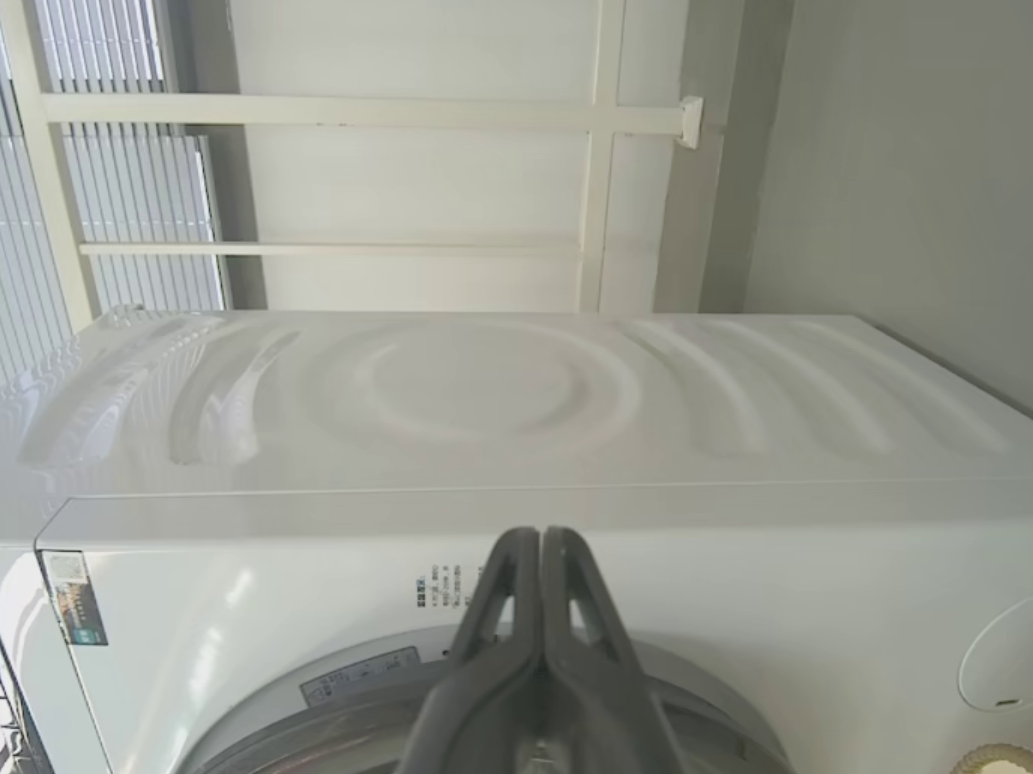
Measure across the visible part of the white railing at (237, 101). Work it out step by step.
Actual size: about 78.8 cm
Opposite edges: (19, 109), (618, 88)
Apparent size = sqrt((618 - 19)^2 + (109 - 88)^2) = 599 px
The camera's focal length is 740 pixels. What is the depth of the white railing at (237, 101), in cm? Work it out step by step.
Depth = focal length * actual size / apparent size = 740 * 78.8 / 599 = 97.3 cm
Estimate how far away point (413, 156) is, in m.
1.103
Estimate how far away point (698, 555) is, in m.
0.408
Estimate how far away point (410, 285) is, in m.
1.176
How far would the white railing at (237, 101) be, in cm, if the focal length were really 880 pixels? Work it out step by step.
Depth = focal length * actual size / apparent size = 880 * 78.8 / 599 = 115.8 cm
